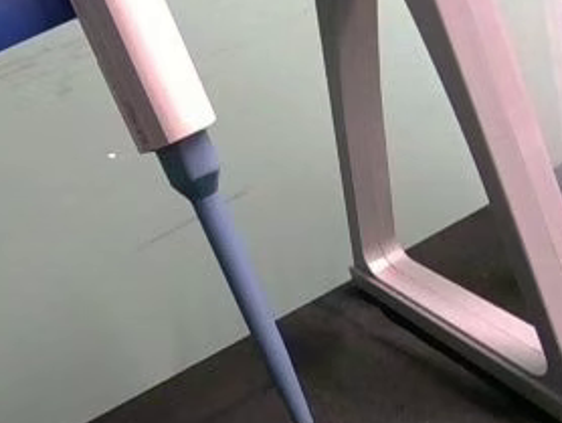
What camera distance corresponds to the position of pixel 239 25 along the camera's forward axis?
0.72 metres

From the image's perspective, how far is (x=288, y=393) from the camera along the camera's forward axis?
257mm

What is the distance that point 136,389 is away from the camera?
0.76m

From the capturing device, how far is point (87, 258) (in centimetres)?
70.4

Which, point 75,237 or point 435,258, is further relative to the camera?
point 75,237

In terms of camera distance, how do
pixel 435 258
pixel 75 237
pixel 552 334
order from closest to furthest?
pixel 552 334, pixel 435 258, pixel 75 237

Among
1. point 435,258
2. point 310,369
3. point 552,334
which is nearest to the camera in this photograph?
point 552,334

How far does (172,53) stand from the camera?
0.749 feet

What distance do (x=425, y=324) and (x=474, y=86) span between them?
143 millimetres

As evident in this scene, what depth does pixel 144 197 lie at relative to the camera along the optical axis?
71.5cm

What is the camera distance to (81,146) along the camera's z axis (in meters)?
0.68

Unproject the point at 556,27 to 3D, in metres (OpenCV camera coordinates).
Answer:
(0.107, -0.072, 0.344)

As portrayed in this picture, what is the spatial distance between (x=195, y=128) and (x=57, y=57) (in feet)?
1.51

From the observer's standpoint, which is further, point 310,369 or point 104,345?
point 104,345

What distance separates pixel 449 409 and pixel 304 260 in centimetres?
46.9

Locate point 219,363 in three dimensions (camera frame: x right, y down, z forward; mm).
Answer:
(-34, 82, 426)

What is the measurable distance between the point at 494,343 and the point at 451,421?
0.130 feet

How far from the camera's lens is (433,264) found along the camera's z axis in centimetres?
45.0

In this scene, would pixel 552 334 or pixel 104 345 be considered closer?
pixel 552 334

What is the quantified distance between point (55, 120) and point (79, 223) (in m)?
0.10

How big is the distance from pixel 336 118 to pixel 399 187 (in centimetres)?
47.1

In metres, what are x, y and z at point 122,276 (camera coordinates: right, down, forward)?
(-0.147, 0.060, 0.725)

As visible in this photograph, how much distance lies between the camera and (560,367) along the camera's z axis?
1.033 feet
